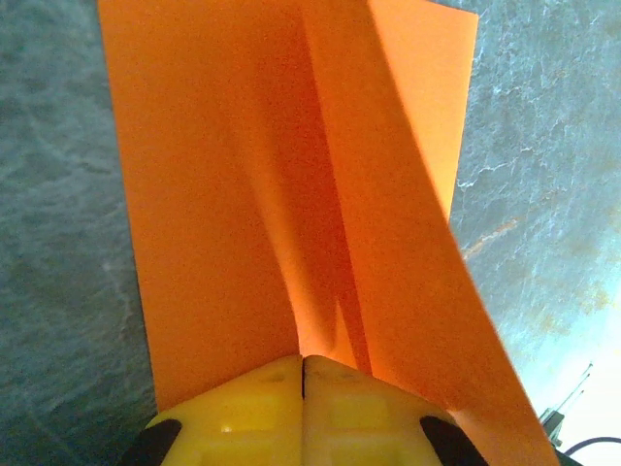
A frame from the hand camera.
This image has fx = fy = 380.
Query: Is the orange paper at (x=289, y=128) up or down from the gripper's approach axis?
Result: up
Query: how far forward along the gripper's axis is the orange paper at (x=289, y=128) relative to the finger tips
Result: 0.5 centimeters
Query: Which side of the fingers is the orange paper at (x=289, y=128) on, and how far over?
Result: left by 0.4 centimeters
